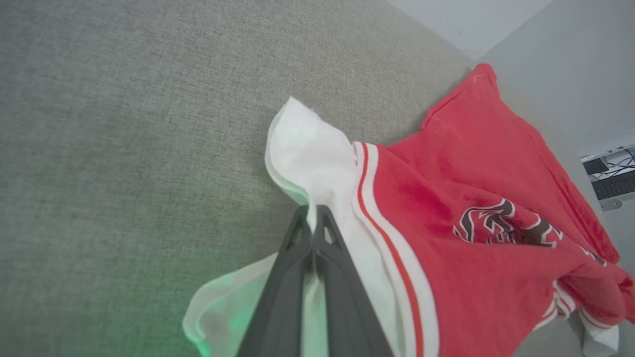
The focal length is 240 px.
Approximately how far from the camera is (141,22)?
0.481 feet

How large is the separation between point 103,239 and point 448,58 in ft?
1.237

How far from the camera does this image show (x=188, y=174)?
12.5 centimetres

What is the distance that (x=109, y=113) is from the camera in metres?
0.121

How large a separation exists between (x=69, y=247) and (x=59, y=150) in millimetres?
45

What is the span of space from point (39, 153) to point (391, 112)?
0.223 m

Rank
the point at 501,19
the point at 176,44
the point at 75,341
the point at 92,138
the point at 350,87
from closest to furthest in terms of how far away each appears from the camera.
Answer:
the point at 75,341
the point at 92,138
the point at 176,44
the point at 350,87
the point at 501,19

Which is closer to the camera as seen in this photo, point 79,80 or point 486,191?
point 79,80

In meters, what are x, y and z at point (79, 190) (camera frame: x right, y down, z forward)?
(-0.106, 0.009, 0.106)

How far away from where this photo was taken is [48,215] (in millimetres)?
98

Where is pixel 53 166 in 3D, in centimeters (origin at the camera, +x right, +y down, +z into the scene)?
(-11.8, -0.2, 10.5)

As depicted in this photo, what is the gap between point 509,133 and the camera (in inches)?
12.29

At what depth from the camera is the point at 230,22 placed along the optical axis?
0.583 feet

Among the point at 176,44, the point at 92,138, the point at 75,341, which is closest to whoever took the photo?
the point at 75,341

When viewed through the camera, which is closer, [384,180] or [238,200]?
[238,200]

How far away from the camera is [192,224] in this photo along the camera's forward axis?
4.67 inches

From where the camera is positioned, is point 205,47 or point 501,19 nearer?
point 205,47

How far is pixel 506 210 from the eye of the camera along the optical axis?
0.713 ft

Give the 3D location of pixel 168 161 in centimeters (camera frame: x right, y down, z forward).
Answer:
(-7.5, -0.5, 12.4)

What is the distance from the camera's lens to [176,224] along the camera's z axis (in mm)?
116

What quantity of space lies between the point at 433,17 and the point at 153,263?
0.609 metres

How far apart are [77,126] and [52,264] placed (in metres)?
0.064

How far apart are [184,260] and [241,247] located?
26mm
